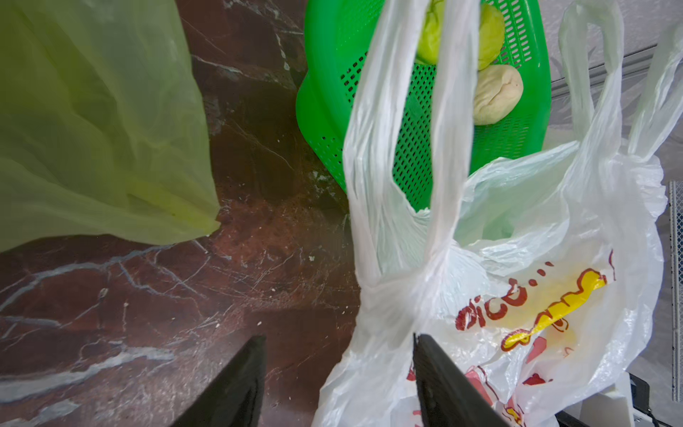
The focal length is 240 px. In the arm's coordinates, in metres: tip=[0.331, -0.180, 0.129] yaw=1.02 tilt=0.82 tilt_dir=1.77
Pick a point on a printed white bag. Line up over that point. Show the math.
Printed white bag: pixel (532, 295)
Going straight down, the gripper lands at: (247, 288)
Gap right in the image ≈ 0.145 m
Gap up in the image ≈ 0.000 m
Image right, in the arm's axes = (cos(yaw), sin(yaw)) = (cos(1.02), sin(1.02)) = (0.523, 0.852)
Image up, in the arm's axes = (-sin(yaw), cos(yaw)) = (-0.852, 0.523)
Move = gap right × image right + gap up × image up = 0.145 × (0.523, 0.852) + 0.000 × (-0.852, 0.523) = (0.076, 0.124) m
Target = tip + move = (0.331, -0.180) + (0.076, 0.124) = (0.407, -0.056) m
Distance to move = √(0.076² + 0.124²) = 0.145 m
Lined up before the move (within 0.02 m)? 0.145 ≥ 0.02, so no
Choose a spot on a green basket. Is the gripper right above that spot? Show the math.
Green basket: pixel (326, 104)
Going straight down, the gripper lands at: (247, 288)
Gap right in the image ≈ 0.008 m
Gap up in the image ≈ 0.102 m
Image right, in the arm's axes = (cos(yaw), sin(yaw)) = (cos(1.02), sin(1.02)) = (0.523, 0.852)
Image up, in the arm's axes = (-sin(yaw), cos(yaw)) = (-0.852, 0.523)
Move = gap right × image right + gap up × image up = 0.008 × (0.523, 0.852) + 0.102 × (-0.852, 0.523) = (-0.083, 0.060) m
Target = tip + move = (0.331, -0.180) + (-0.083, 0.060) = (0.248, -0.120) m
Distance to move = √((-0.083)² + 0.060²) = 0.102 m
Lined up (within 0.02 m)? 0.102 ≥ 0.02, so no
